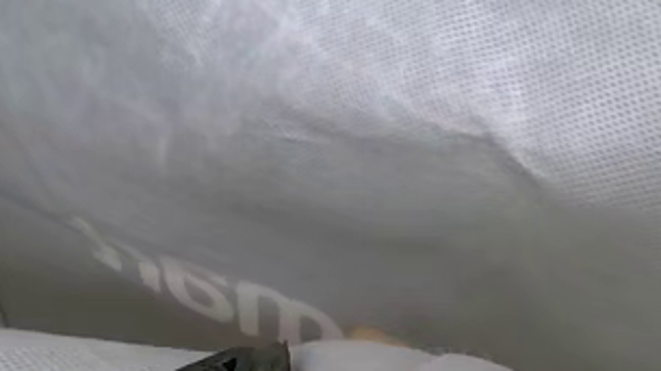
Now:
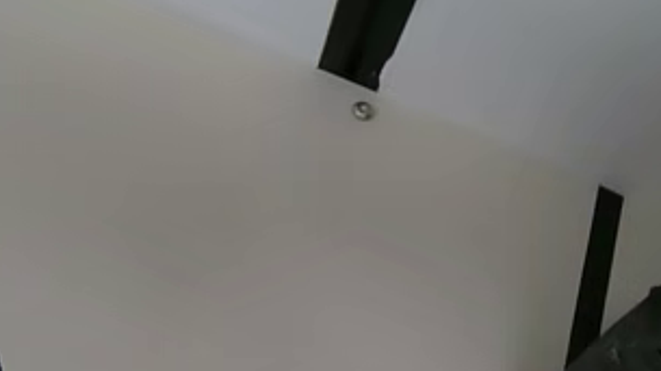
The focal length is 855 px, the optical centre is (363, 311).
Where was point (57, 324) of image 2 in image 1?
out of view
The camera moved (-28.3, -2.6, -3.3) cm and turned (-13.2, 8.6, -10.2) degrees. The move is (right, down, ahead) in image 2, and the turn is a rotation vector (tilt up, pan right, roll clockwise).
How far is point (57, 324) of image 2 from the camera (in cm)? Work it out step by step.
Match in image 1: out of view, so can't triangulate
Depth by eye ≈ 42.5 cm
